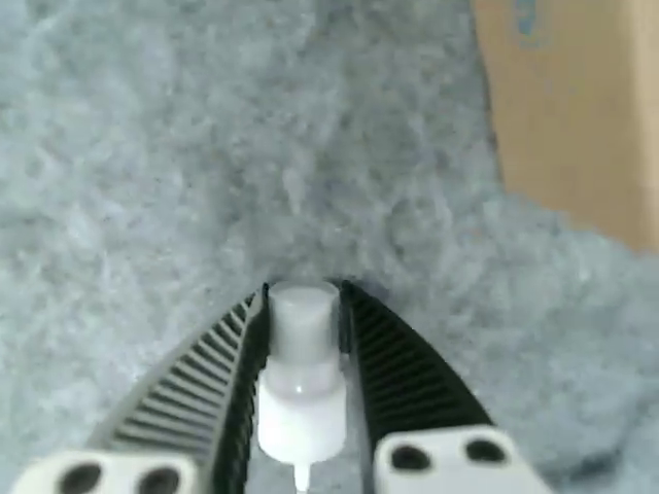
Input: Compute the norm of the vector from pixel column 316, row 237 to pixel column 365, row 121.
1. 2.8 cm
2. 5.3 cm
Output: 1
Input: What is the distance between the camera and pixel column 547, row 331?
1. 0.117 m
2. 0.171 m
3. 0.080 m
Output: 1
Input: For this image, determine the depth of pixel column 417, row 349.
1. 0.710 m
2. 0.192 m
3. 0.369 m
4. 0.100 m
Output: 4
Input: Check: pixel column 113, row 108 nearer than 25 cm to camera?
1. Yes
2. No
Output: 1
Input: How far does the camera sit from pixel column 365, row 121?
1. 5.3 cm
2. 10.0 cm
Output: 2
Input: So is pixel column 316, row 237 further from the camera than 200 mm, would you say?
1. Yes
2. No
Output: 2
